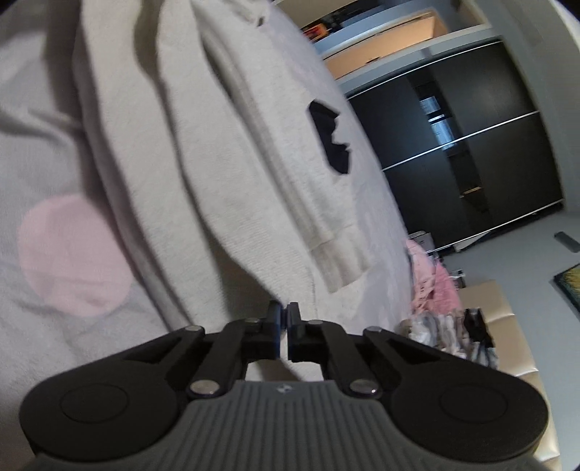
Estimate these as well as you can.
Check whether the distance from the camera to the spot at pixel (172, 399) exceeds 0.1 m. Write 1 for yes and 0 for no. 0
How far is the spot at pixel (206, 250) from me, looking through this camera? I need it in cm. approximately 15.2 cm
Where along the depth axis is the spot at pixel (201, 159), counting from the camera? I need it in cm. approximately 15.6 cm
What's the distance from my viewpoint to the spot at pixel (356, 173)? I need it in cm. approximately 79.7 cm
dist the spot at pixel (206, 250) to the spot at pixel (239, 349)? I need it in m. approximately 0.085 m
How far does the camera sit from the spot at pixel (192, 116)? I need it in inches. approximately 6.1 in
